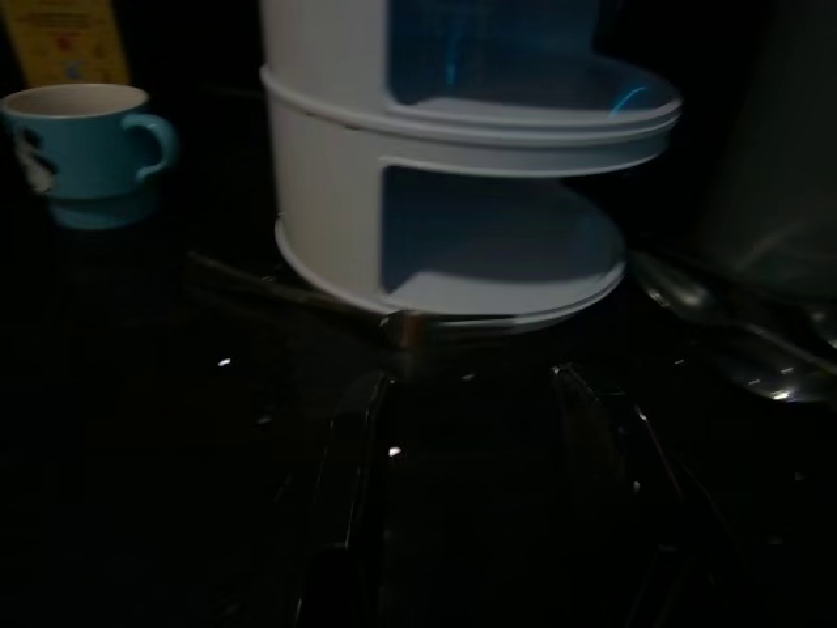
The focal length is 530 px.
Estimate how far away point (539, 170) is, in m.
0.234
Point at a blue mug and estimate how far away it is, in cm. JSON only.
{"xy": [92, 151], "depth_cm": 32.6}
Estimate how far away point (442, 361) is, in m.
0.270
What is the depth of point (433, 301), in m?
0.284
